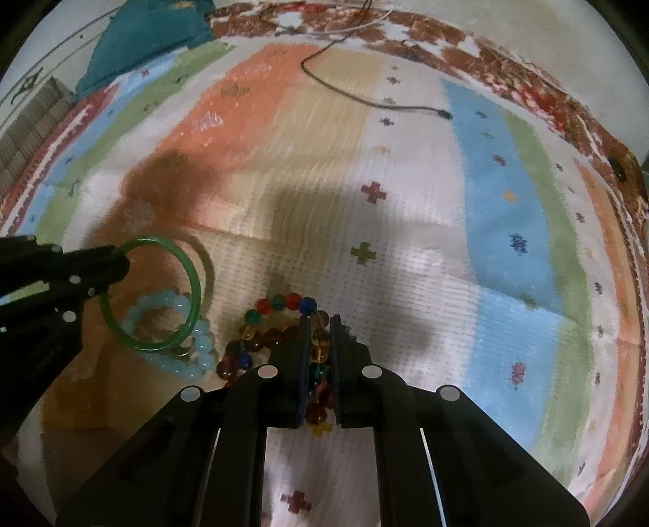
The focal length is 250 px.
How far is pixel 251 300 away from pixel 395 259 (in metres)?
0.097

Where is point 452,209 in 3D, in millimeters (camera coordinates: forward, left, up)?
(187, -109, 47)

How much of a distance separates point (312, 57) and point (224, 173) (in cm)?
27.9

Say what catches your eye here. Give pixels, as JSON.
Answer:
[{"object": "bangle", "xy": [195, 280]}, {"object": "multicoloured bead bracelet", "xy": [279, 302]}]

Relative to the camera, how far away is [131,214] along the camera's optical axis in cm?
16.9

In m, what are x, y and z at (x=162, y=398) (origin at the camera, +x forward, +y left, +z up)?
(0.120, 0.105, -0.087)

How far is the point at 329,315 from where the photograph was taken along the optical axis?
0.150 metres

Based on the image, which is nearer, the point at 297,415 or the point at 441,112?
the point at 297,415

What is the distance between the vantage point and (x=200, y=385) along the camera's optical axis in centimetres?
12.9

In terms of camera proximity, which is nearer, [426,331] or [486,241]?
[426,331]

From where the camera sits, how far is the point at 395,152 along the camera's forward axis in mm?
209

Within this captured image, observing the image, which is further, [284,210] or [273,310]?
[284,210]

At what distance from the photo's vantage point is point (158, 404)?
11.8cm

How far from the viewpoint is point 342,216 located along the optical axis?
0.574 ft

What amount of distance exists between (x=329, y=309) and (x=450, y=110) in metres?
0.308

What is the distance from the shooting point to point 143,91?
0.265m

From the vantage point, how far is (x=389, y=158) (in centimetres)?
20.4

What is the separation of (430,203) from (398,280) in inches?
3.09
